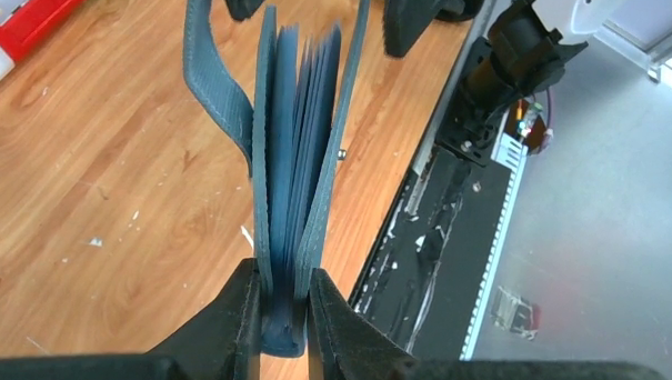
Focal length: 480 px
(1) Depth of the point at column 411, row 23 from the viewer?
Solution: Somewhere near 103 mm.
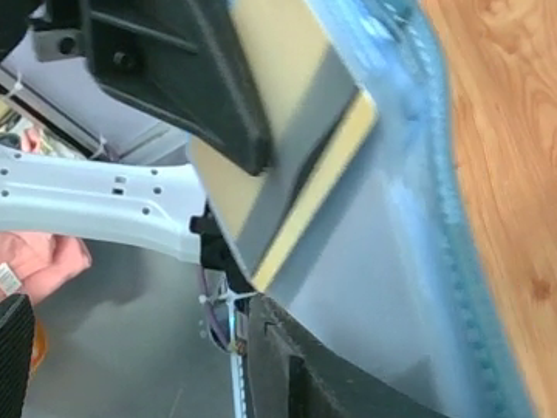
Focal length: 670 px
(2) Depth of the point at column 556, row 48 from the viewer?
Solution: Somewhere near 584 mm.
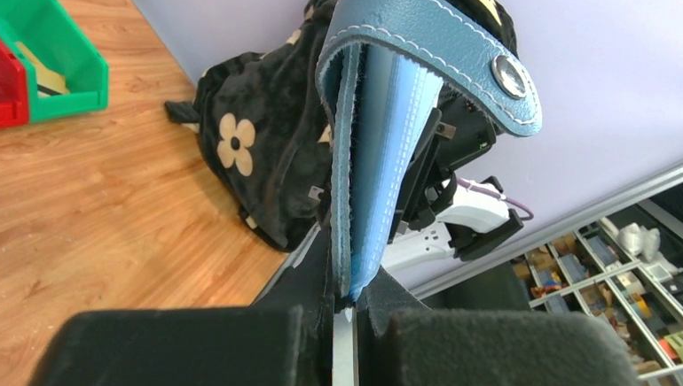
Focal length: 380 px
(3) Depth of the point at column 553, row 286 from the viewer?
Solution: Somewhere near 5264 mm.
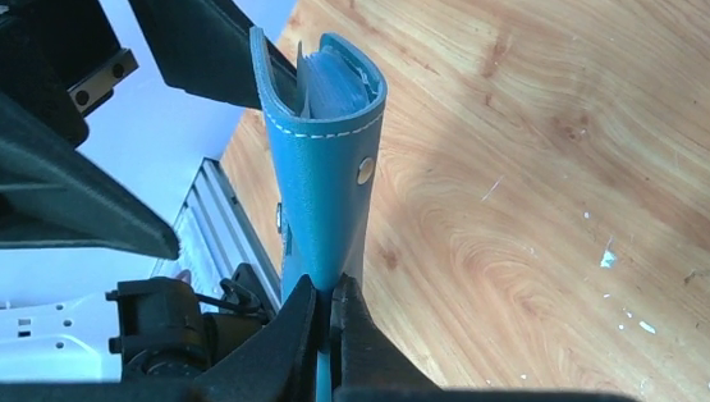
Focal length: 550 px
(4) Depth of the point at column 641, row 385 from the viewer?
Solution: Somewhere near 274 mm.
